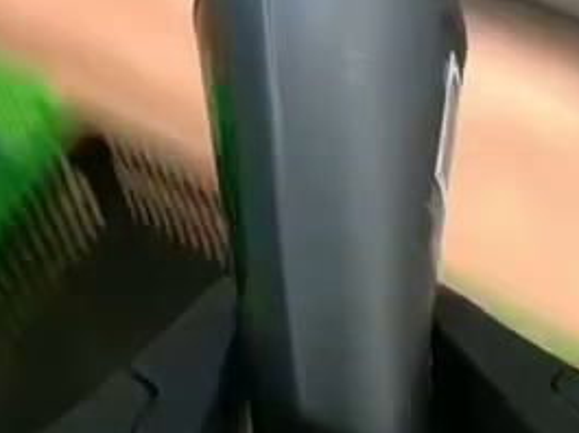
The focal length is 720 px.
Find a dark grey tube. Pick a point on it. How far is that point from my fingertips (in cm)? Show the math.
Where the fingertips would meet: pixel (333, 317), depth ≈ 10.9 cm
Dark grey tube: pixel (333, 134), depth ≈ 7.8 cm
Ahead = object depth − fingertip depth = 7.8 − 10.9 = -3.1 cm
Right of the fingertips ≈ -0.3 cm
Down from the fingertips ≈ -2.5 cm
Straight-line distance = √(ahead² + right² + down²) = √((-3.1)² + (-0.3)² + (-2.5)²) = 4.0 cm
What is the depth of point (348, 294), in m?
0.077
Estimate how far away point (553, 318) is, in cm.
30.3
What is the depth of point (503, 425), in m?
0.068
